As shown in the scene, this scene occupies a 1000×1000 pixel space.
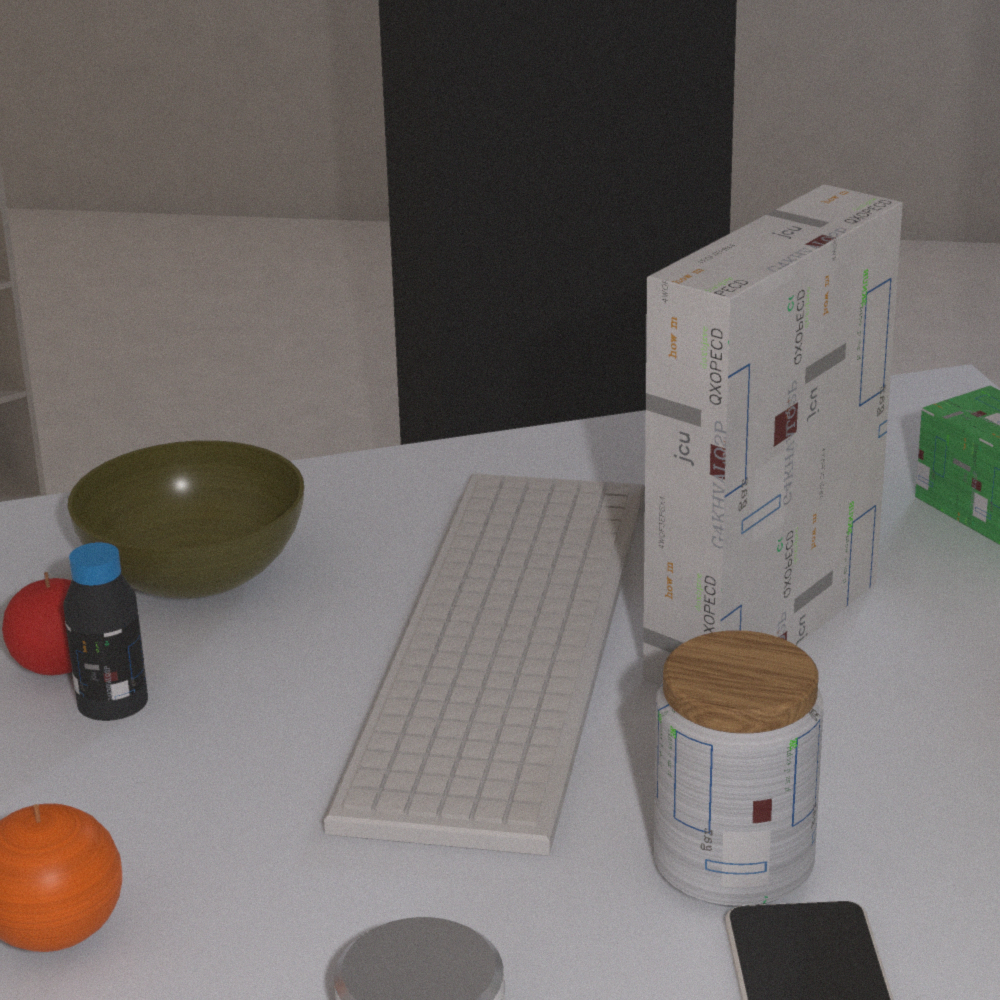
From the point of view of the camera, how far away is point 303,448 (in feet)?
11.384

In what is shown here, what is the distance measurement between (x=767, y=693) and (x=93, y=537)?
20.27 inches

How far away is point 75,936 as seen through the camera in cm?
111.3

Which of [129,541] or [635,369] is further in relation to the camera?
[635,369]

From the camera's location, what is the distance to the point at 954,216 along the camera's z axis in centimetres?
419.1

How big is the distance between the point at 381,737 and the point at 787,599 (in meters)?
0.278

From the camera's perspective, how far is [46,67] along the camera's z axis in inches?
171.22

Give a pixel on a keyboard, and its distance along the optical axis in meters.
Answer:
(494,670), 1.341 meters

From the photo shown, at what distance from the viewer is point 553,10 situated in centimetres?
225.3

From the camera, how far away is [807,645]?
139.1 centimetres

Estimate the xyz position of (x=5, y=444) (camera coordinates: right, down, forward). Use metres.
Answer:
(-0.705, -0.079, 3.039)

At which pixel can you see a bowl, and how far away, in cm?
[190, 513], 153.5 cm

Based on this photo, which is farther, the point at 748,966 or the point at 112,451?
the point at 112,451

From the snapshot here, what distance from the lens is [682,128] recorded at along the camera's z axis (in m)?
2.354

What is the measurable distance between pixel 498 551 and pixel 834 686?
26.2cm

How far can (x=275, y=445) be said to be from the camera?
3.482 m

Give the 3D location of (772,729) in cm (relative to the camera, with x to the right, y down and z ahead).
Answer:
(14.1, 11.9, 110.2)

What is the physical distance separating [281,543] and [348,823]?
0.931 ft

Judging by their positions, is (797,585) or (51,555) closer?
(797,585)
